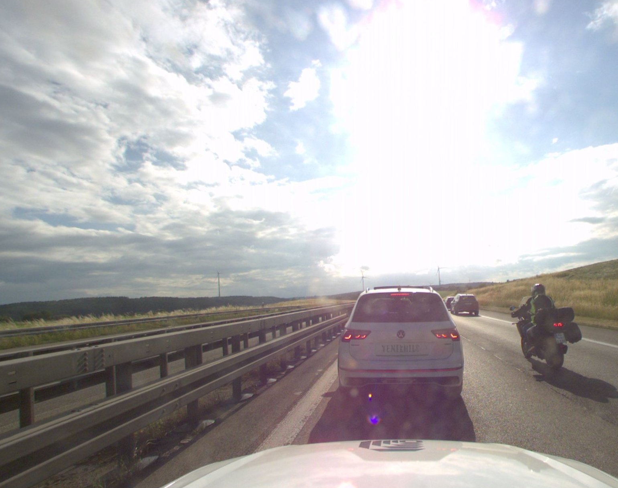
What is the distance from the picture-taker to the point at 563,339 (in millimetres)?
6319

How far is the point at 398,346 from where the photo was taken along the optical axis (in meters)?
4.98

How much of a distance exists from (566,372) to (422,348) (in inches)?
131

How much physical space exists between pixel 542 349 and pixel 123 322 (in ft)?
80.5

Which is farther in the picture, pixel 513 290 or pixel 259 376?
pixel 513 290

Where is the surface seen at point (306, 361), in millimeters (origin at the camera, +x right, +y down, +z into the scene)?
(-4, 2838, 9423)

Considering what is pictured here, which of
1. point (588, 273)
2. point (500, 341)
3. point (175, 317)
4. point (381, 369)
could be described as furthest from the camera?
point (588, 273)

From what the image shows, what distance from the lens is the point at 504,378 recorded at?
6171 mm

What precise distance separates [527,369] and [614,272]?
61263mm

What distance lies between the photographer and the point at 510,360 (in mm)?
7825

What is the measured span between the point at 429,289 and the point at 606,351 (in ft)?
21.5

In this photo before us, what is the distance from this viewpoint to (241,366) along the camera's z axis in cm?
570

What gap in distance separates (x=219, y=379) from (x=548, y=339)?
5.69m

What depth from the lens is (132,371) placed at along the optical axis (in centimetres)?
401

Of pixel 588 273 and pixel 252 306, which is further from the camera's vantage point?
pixel 588 273

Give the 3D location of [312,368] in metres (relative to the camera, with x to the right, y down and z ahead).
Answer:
(0.11, 2.66, 8.35)

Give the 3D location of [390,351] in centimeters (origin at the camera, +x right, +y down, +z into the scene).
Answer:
(112, 144, 508)

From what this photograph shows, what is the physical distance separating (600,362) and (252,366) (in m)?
7.08

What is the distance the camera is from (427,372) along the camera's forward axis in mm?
4695

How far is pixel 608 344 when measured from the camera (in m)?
9.66

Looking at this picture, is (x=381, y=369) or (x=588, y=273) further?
(x=588, y=273)

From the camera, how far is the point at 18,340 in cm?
1898

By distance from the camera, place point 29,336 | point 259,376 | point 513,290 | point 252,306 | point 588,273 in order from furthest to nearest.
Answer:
point 588,273 → point 513,290 → point 252,306 → point 29,336 → point 259,376
